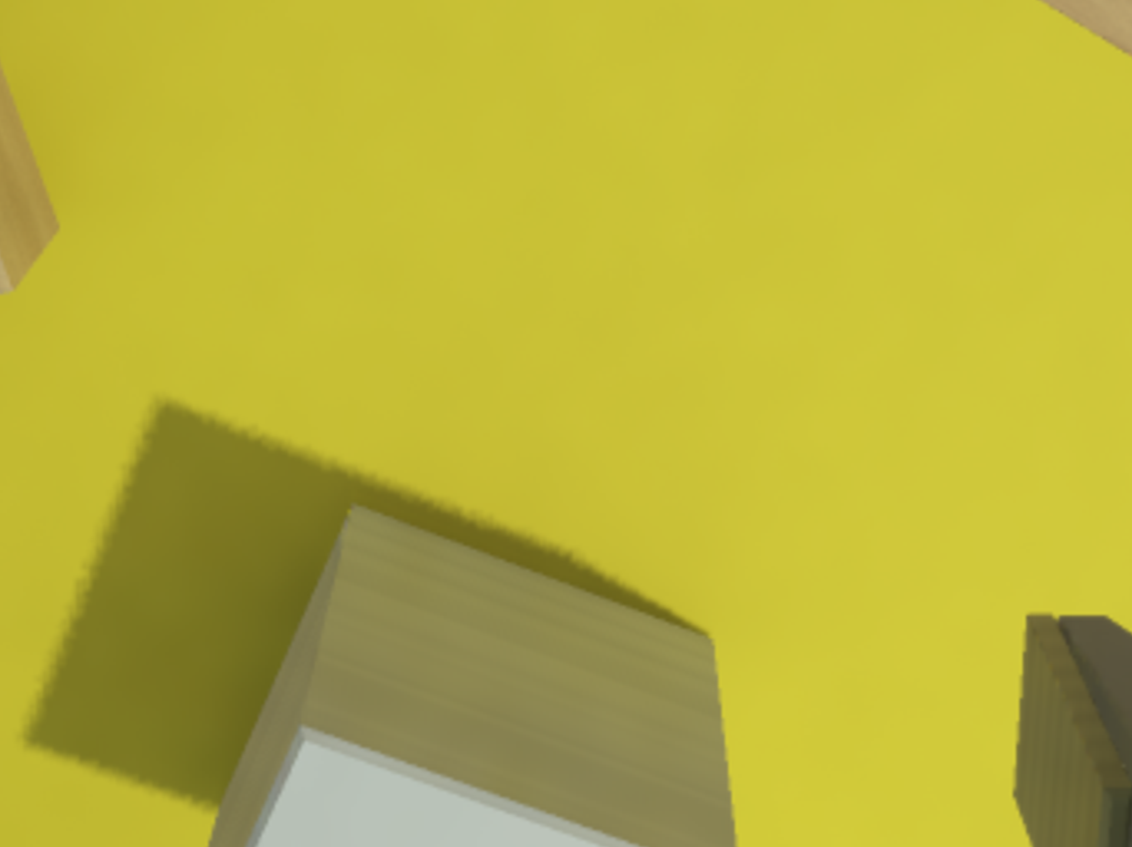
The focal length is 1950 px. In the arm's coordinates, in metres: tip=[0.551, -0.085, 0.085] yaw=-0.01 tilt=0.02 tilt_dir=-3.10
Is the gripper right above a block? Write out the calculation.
Block: at (465, 808)
Spot straight below the gripper: (500, 191)
Offset right in the picture ≈ -0.003 m
Offset up in the picture ≈ -0.056 m
Picture right, in the arm's axes = (cos(yaw), sin(yaw)) = (cos(-0.01), sin(-0.01)) = (1.000, -0.010)
Picture up, in the arm's axes = (-sin(yaw), cos(yaw)) = (0.010, 1.000)
Move = offset right * picture right + offset up * picture up = -0.003 * (1.000, -0.010) + (-0.056) * (0.010, 1.000) = (-0.004, -0.056) m
Target = tip + move = (0.551, -0.085) + (-0.004, -0.056) = (0.547, -0.141) m
Distance to move = sqrt((-0.004)^2 + (-0.056)^2) = 0.056 m
Lined up (within 0.02 m)? 0.056 >= 0.02, so no
